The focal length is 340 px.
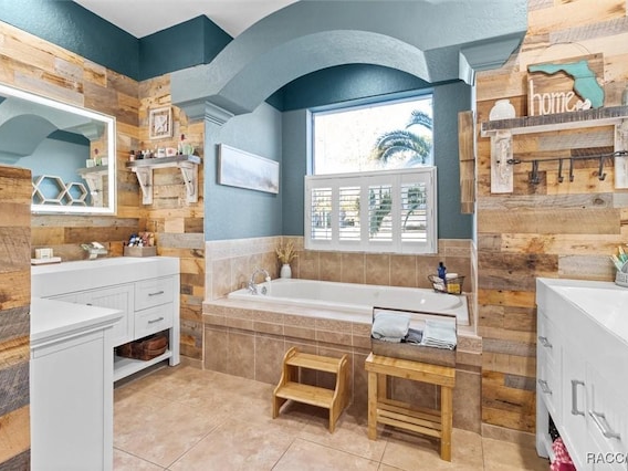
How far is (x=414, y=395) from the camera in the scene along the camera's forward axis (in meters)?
2.09

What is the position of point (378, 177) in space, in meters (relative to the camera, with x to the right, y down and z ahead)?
(0.66, -0.59, 3.42)

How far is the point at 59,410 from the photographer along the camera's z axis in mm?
1042

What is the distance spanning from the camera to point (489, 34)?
72.6 inches

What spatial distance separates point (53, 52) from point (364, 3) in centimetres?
224

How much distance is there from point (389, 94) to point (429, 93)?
1.27ft

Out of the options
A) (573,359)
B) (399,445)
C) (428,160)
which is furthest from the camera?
(428,160)

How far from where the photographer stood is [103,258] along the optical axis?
2778mm

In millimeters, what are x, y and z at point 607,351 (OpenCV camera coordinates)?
(816, 321, 936)

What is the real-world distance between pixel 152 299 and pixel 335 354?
1522 mm

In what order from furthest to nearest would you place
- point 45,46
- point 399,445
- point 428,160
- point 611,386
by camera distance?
point 428,160 > point 45,46 > point 399,445 > point 611,386

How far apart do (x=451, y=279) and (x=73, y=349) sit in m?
2.76

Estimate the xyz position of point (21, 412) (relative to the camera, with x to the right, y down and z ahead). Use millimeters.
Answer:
(-742, 450, 855)

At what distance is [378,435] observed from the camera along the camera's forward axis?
75.4 inches

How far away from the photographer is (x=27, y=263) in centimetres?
87

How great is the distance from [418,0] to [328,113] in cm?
189

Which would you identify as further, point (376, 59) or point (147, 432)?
point (376, 59)

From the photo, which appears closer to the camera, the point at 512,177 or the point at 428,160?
the point at 512,177

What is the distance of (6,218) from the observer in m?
0.82

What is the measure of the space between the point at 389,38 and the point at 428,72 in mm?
369

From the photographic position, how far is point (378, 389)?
81.0 inches

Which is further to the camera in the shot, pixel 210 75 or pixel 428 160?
pixel 428 160

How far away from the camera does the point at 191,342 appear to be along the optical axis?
9.45 ft
